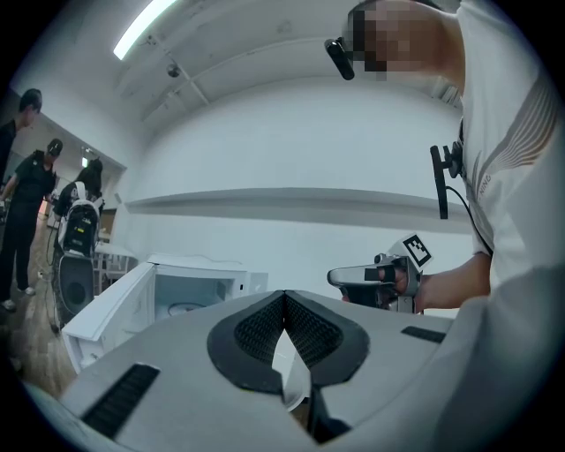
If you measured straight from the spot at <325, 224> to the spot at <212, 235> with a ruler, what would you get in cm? 85.2
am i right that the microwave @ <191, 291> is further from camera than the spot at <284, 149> no
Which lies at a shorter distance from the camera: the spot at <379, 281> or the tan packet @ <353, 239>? not visible
